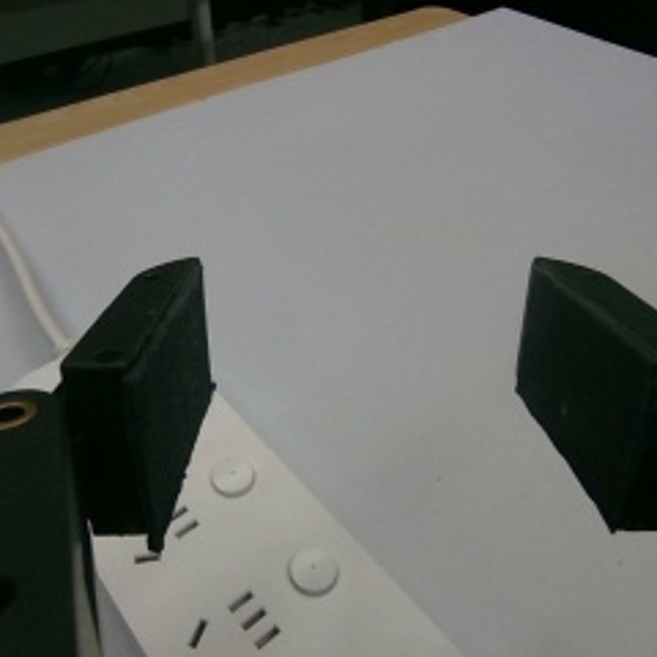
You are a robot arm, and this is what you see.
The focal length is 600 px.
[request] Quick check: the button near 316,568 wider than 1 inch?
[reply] No
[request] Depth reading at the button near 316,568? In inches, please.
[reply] 7.0 inches
